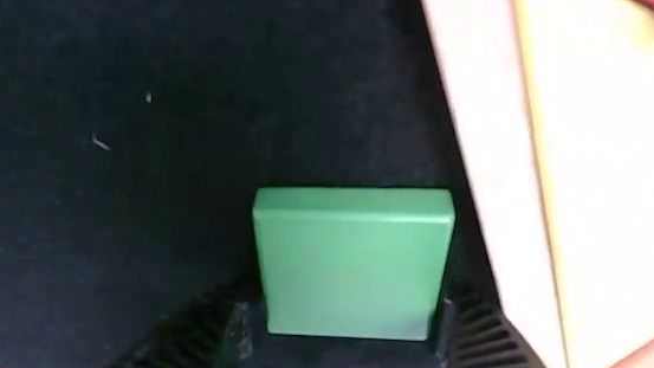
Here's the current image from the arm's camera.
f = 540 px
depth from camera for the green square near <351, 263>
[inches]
4.1 inches
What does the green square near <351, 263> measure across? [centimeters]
3.6 centimeters
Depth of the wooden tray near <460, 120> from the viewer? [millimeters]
81 millimeters
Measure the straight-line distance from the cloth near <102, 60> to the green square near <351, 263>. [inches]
2.3 inches
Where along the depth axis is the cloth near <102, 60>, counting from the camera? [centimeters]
8.8 centimeters
